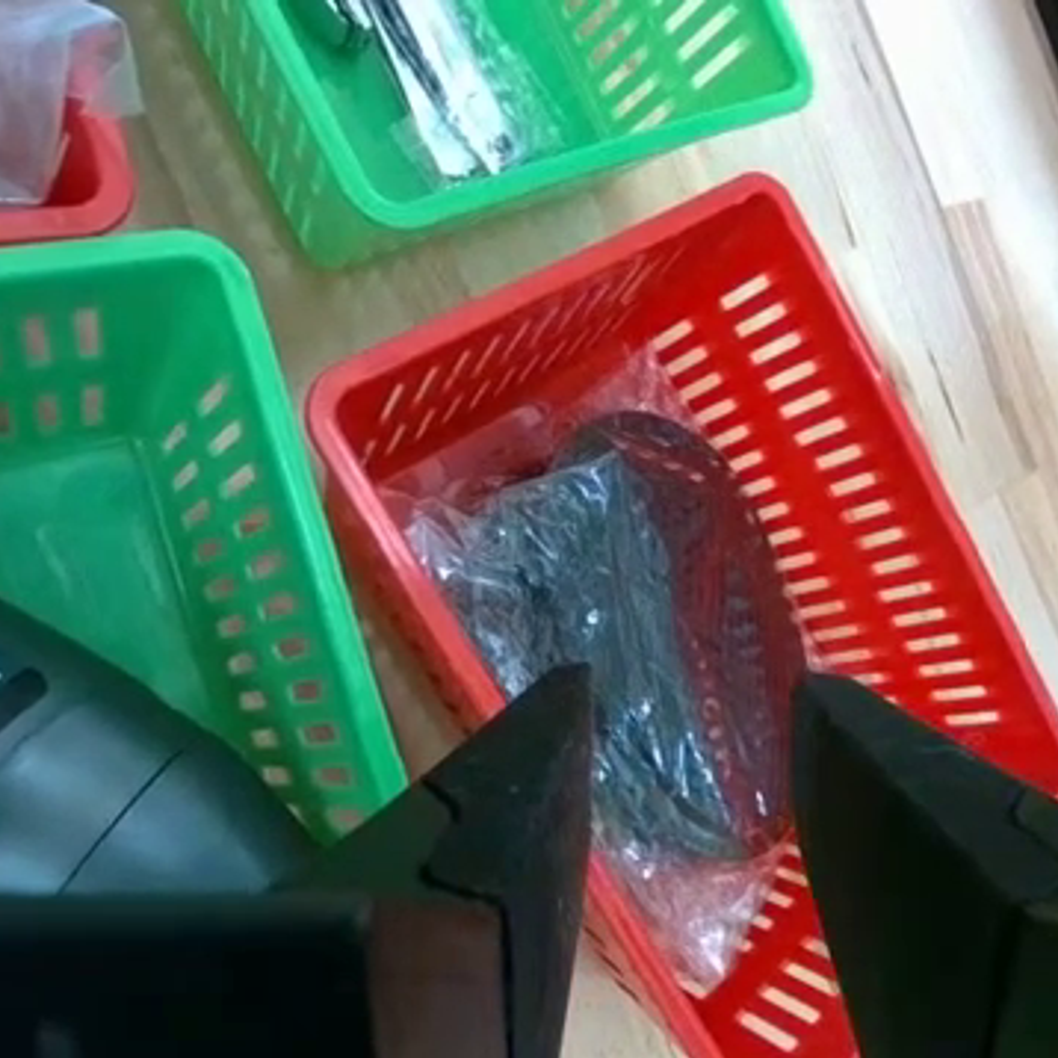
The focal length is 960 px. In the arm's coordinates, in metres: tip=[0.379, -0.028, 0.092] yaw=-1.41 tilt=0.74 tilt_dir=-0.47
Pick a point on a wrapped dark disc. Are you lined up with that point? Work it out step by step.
Wrapped dark disc: pixel (616, 639)
Where the gripper would land if it went straight down: (411, 722)
Gap right in the picture ~ 0.026 m
Gap up in the picture ~ 0.014 m
Picture right, in the arm's axes = (cos(yaw), sin(yaw)) = (cos(-1.41), sin(-1.41)) = (0.160, -0.987)
Picture up, in the arm's axes = (-sin(yaw), cos(yaw)) = (0.987, 0.160)
Move = gap right * picture right + gap up * picture up = 0.026 * (0.160, -0.987) + 0.014 * (0.987, 0.160) = (0.018, -0.023) m
Target = tip + move = (0.379, -0.028) + (0.018, -0.023) = (0.397, -0.051) m
Distance to move = sqrt(0.018**2 + (-0.023)**2) = 0.029 m
Lined up (within 0.02 m)? 0.029 >= 0.02, so no
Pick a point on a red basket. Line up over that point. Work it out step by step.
Red basket: pixel (896, 562)
Where the gripper would land if it went straight down: (411, 722)
Gap right in the picture ~ 0.100 m
Gap up in the picture ~ 0.036 m
Picture right, in the arm's axes = (cos(yaw), sin(yaw)) = (cos(-1.41), sin(-1.41)) = (0.160, -0.987)
Picture up, in the arm's axes = (-sin(yaw), cos(yaw)) = (0.987, 0.160)
Move = gap right * picture right + gap up * picture up = 0.100 * (0.160, -0.987) + 0.036 * (0.987, 0.160) = (0.052, -0.093) m
Target = tip + move = (0.379, -0.028) + (0.052, -0.093) = (0.431, -0.121) m
Distance to move = sqrt(0.052**2 + (-0.093)**2) = 0.107 m
Lined up before the move (within 0.02 m)? 0.107 >= 0.02, so no
